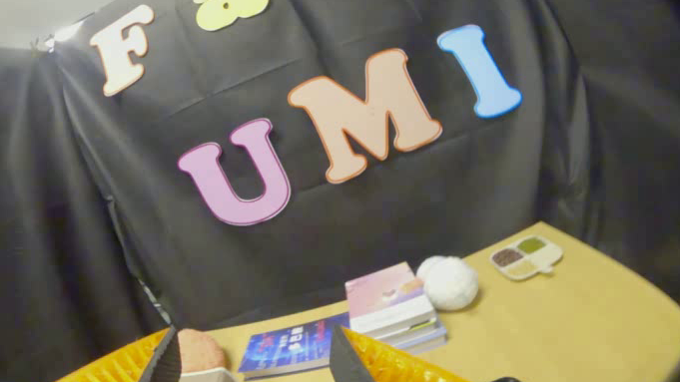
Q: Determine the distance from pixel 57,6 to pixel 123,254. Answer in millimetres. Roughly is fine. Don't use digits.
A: One thousand two hundred sixty millimetres
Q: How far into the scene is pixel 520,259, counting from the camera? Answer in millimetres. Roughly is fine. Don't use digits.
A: Seven hundred thirty-one millimetres
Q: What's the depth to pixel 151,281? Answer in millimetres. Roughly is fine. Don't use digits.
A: Nine hundred forty-eight millimetres
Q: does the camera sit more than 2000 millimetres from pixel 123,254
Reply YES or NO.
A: NO
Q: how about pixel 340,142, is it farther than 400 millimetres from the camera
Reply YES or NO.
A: YES
